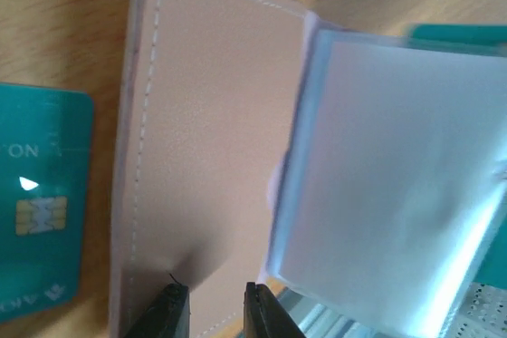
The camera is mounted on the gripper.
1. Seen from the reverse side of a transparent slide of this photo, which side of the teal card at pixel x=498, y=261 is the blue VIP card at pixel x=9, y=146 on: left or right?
Right
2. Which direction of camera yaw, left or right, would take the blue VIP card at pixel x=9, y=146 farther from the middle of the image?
Right
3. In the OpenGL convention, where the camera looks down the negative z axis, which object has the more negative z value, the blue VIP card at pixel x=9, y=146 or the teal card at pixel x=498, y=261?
The teal card
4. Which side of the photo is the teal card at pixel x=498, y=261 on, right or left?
Right
